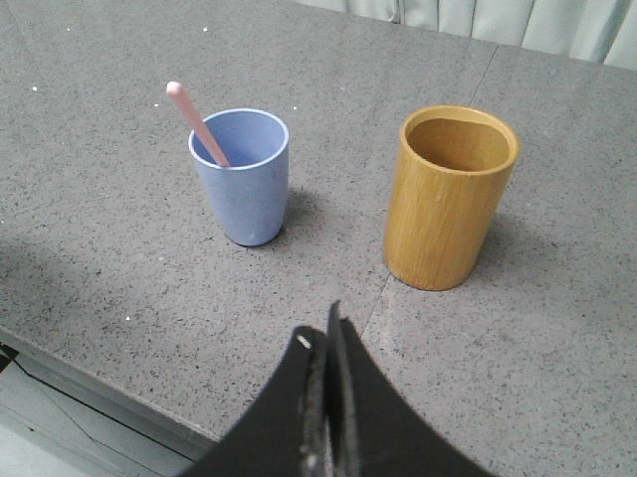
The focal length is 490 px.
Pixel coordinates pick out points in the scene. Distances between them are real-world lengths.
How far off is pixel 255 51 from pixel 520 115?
36.6cm

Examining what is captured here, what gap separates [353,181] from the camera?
51.1 cm

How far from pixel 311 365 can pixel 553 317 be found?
364 mm

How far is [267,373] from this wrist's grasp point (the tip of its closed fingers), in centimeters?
26.5

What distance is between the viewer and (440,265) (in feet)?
1.278

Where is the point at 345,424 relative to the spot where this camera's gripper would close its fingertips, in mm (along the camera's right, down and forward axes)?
(2, -2, -42)

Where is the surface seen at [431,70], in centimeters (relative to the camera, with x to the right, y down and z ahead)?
(15.5, -21.1, 66.0)

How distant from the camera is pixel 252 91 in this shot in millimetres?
628

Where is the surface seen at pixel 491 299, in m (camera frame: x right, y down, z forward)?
(0.146, 0.060, 0.410)

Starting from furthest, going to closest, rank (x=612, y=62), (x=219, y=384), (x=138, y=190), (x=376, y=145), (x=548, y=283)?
1. (x=612, y=62)
2. (x=376, y=145)
3. (x=138, y=190)
4. (x=548, y=283)
5. (x=219, y=384)

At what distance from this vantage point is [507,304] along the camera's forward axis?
0.407 metres

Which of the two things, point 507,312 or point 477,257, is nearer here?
point 507,312

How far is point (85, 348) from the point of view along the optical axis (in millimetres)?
383

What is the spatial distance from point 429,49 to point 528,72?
136 millimetres

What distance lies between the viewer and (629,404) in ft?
1.146

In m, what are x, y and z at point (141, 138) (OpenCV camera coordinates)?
(-0.198, -0.101, 0.563)

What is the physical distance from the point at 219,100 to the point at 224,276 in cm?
27.7

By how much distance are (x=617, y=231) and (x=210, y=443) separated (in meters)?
0.402

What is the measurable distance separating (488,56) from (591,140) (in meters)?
0.202

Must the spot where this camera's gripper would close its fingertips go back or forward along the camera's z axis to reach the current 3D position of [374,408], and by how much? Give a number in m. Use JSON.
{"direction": "back", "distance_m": 0.039}

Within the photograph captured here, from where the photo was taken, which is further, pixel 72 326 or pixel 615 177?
pixel 615 177

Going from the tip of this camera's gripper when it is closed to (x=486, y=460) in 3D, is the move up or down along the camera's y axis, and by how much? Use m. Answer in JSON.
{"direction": "down", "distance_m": 0.122}

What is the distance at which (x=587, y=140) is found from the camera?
0.555m

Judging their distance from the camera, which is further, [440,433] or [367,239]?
[367,239]

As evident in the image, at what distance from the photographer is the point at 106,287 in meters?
0.421

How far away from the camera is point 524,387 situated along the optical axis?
0.359m

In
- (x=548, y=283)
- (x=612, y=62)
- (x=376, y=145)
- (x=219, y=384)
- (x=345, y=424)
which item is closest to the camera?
(x=345, y=424)
